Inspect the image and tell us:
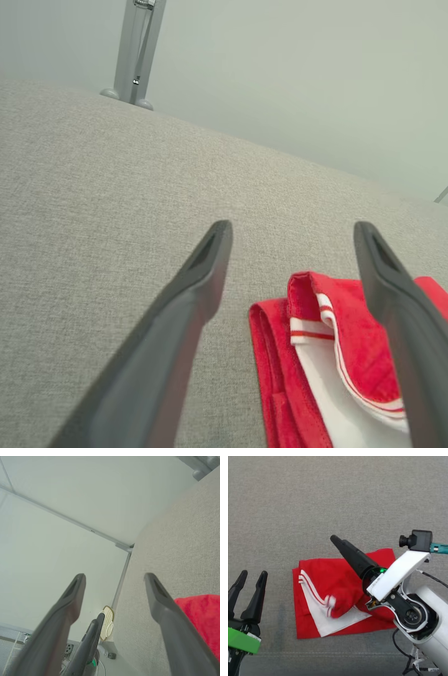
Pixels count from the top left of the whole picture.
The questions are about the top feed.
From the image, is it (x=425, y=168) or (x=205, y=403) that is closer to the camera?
(x=205, y=403)

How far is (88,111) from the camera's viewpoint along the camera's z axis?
1.174ft

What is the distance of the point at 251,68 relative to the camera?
65.6cm

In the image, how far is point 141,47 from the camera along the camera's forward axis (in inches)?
24.43

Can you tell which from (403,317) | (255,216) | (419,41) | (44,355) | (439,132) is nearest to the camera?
(403,317)

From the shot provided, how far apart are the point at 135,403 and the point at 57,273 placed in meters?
0.168

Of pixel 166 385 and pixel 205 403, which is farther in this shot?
pixel 205 403

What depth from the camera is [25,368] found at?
0.169m

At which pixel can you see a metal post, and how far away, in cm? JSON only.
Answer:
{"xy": [136, 50], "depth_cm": 62.1}

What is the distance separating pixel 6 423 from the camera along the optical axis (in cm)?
15.4

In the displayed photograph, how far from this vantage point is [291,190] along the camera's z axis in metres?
0.363

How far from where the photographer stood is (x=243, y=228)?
280mm

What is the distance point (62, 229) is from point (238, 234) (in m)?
0.130

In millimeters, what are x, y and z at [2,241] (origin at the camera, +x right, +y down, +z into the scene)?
(-135, 10, 211)

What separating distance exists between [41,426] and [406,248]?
1.210ft

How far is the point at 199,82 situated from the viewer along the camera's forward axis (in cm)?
67.5

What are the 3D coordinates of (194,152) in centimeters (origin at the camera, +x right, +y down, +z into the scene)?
(-3.2, -8.2, 35.9)

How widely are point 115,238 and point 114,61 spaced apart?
0.537 metres
